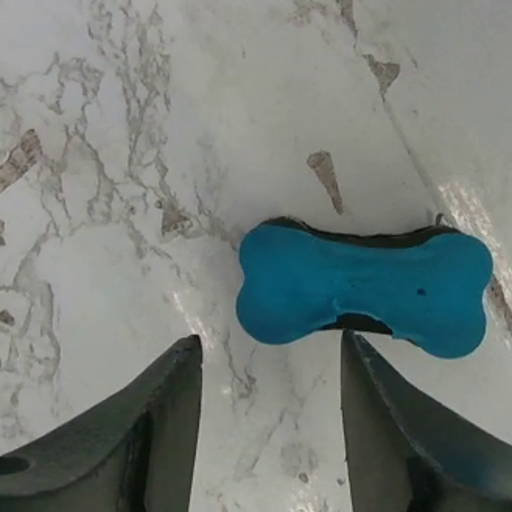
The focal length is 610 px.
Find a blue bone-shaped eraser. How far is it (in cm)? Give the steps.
Pixel: (411, 287)
Edges: (244, 280), (482, 294)
Size in the image = sqrt((482 - 244)^2 + (294 - 280)^2) = 238 px
Physical size: about 6.9 cm
Depth = focal length * physical size / size in the image = 610 * 6.9 / 238 = 17.7 cm
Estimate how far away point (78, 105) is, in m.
0.195
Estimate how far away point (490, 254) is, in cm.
19.3
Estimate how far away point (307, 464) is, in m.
0.205
